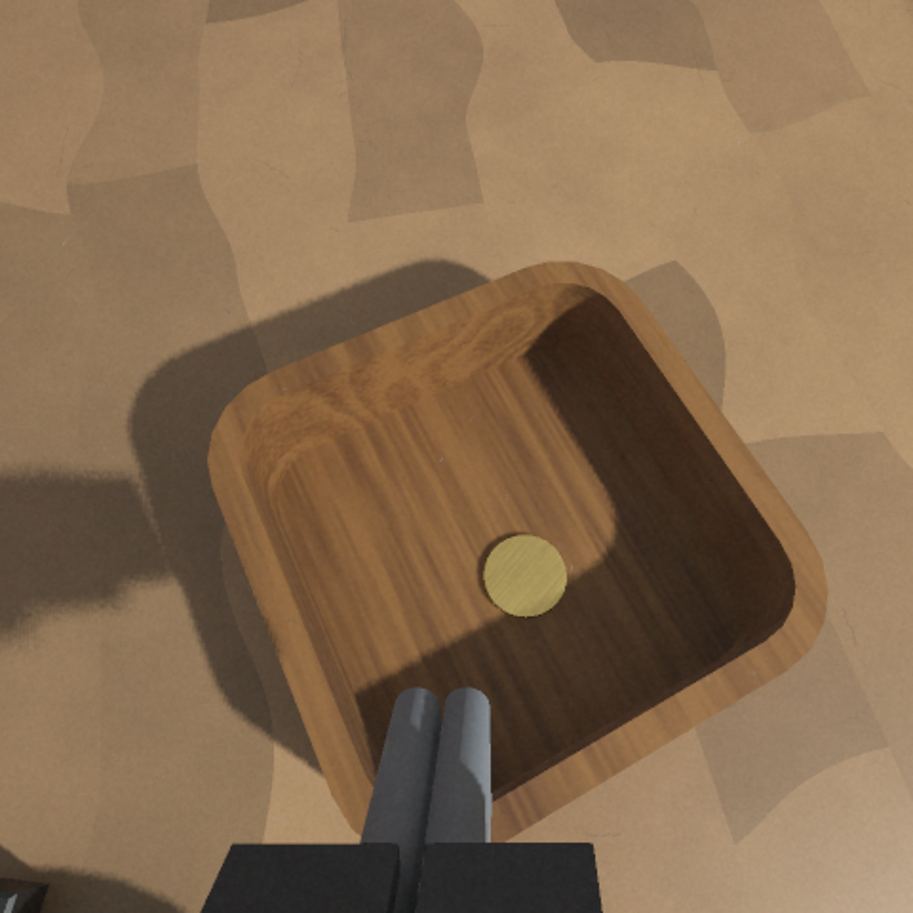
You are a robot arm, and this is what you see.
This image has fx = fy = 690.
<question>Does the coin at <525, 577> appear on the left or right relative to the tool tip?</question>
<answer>Right.</answer>
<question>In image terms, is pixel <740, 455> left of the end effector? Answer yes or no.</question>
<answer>no</answer>
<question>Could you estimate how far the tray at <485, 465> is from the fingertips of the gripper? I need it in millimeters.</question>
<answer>It's 111 millimeters.</answer>
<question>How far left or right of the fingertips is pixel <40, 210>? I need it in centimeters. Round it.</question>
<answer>Best guess: 15 centimeters to the left.</answer>
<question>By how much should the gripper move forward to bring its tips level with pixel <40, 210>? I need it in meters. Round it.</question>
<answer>Pixel <40, 210> is 0.17 meters ahead.</answer>
